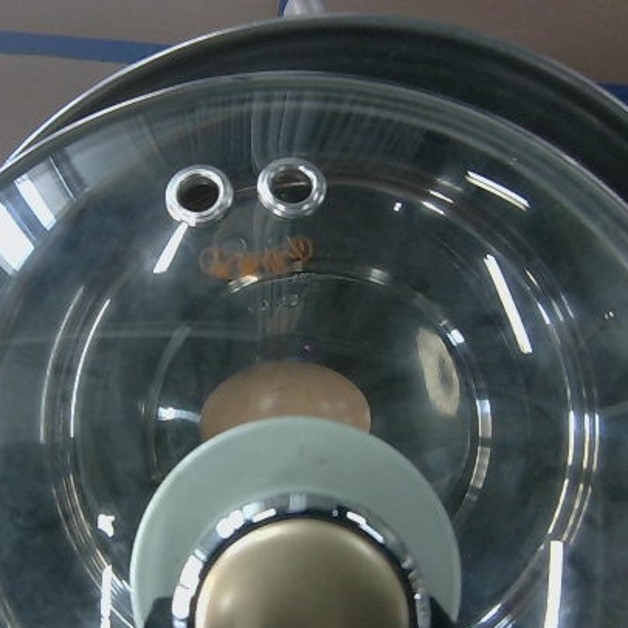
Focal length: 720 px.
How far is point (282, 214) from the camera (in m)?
0.210
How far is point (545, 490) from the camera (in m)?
0.224
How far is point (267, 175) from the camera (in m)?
0.199
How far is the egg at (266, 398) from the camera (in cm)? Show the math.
Real size: about 5.3 cm
Edge pixels: (205, 402), (362, 393)
Size in the image = sqrt((362 - 205)^2 + (402 - 393)^2) = 157 px
Distance = focal length * real size / size in the image = 720 * 5.3 / 157 = 24.3 cm
